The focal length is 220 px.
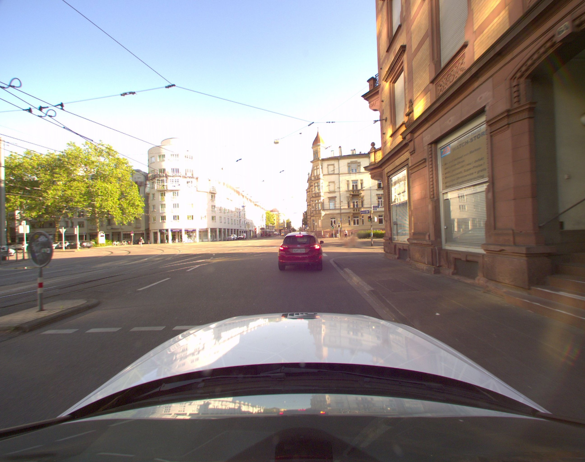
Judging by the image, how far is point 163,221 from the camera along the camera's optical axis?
188 ft

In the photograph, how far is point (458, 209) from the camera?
5.93 m

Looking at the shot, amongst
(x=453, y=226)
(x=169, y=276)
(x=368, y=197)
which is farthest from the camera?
(x=368, y=197)

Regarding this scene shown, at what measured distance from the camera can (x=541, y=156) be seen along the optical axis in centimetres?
402

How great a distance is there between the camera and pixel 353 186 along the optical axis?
5403 cm

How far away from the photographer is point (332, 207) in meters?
49.5

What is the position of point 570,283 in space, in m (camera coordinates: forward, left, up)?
(3.48, -4.35, -0.84)

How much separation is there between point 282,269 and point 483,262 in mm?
5811

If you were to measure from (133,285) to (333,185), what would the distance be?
46.3m

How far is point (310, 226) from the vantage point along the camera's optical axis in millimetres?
64856

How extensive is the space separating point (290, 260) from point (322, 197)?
4269 centimetres

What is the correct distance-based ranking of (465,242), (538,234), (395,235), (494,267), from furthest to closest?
(395,235) → (465,242) → (494,267) → (538,234)

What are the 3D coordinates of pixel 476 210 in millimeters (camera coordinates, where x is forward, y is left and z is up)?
(5319, -4376, 458)

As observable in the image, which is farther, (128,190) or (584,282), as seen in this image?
(128,190)

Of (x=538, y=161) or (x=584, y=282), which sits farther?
(x=538, y=161)

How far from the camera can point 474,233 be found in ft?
17.7

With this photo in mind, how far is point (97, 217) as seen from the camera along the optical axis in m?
47.8

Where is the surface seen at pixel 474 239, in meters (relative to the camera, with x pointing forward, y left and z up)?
(5.39, -4.38, -0.24)

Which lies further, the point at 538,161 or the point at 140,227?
the point at 140,227

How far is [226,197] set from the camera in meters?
64.9

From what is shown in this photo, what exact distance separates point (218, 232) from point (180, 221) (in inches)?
378

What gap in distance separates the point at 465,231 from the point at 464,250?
0.51m

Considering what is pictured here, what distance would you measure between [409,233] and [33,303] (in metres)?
11.1
